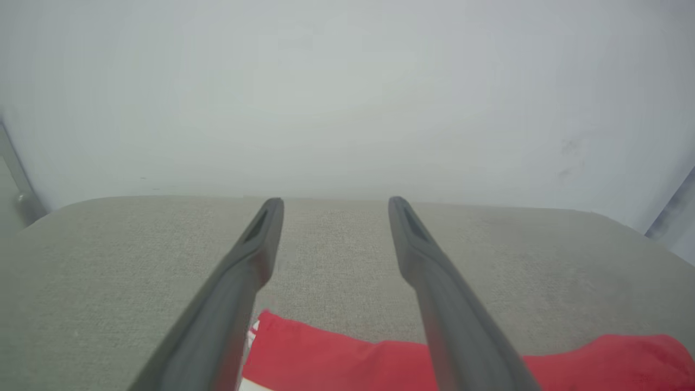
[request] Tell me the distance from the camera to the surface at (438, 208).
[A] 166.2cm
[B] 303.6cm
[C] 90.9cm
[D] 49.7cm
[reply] D
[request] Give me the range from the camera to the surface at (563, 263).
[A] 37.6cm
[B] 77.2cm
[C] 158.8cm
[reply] A
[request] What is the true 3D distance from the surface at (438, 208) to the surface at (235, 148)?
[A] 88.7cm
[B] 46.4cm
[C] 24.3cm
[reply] B
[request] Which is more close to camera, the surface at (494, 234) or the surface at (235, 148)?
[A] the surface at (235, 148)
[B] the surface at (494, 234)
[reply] B
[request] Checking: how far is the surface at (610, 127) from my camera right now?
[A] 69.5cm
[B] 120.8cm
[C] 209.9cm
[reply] A
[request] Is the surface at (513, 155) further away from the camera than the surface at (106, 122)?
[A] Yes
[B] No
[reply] A
